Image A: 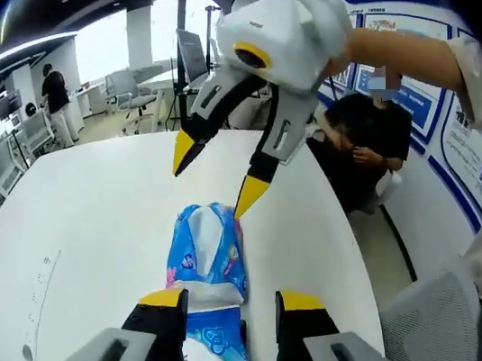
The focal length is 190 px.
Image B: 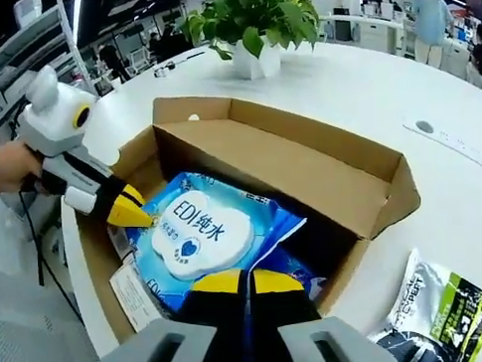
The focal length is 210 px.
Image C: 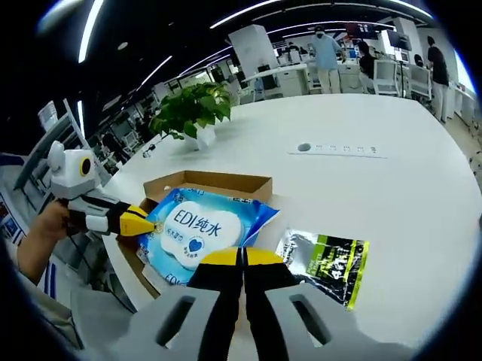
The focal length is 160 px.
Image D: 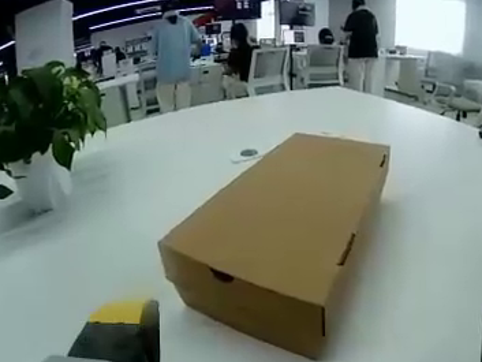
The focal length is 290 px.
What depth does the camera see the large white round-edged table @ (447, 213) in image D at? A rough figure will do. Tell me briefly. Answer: Approximately 35 cm.
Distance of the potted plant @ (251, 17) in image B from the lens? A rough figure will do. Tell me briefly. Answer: 38 cm, roughly.
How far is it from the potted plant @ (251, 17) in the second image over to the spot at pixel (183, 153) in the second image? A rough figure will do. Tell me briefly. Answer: About 39 cm, straight-line.
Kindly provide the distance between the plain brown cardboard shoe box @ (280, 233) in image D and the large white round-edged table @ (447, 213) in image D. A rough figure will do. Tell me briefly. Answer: It comes to 29 cm.
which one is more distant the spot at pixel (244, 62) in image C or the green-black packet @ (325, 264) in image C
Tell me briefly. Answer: The spot at pixel (244, 62) in image C is the farther one.
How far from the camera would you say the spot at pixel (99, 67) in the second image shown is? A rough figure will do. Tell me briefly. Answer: About 373 cm from the camera.
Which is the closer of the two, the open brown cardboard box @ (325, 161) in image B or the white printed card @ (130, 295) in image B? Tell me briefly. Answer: The white printed card sits closer.
